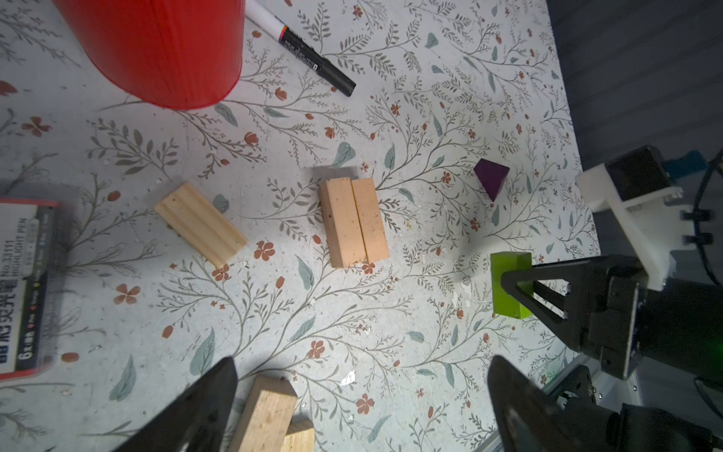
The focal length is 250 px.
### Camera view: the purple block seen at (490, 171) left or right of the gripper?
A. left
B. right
B

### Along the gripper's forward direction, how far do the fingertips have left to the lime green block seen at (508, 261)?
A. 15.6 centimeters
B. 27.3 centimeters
A

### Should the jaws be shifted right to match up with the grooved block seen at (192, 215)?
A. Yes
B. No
B

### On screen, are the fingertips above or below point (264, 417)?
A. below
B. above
B

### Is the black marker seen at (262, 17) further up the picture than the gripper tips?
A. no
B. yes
B

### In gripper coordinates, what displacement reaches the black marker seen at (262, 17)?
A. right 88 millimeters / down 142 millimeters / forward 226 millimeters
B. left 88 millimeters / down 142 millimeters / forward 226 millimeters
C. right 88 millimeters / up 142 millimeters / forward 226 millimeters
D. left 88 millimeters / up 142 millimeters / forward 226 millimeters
D

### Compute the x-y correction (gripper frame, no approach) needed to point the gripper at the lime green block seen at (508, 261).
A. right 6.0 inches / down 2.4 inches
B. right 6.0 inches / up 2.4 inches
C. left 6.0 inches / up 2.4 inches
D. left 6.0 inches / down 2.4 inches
A

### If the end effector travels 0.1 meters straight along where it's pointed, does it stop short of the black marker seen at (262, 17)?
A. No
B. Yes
B

